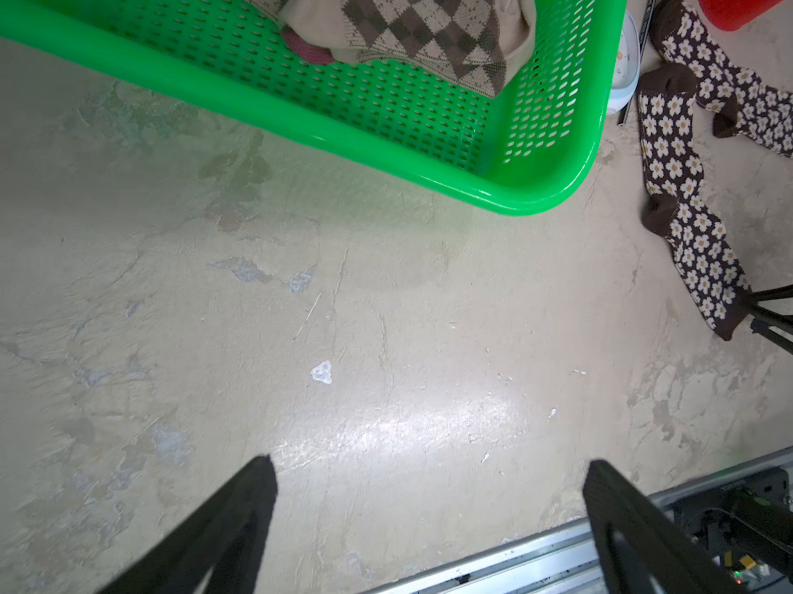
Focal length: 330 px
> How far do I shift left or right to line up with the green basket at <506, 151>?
Right by 0.058 m
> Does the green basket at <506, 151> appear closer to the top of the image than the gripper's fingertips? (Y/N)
Y
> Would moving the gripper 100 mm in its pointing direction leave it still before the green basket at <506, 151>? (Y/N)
Y
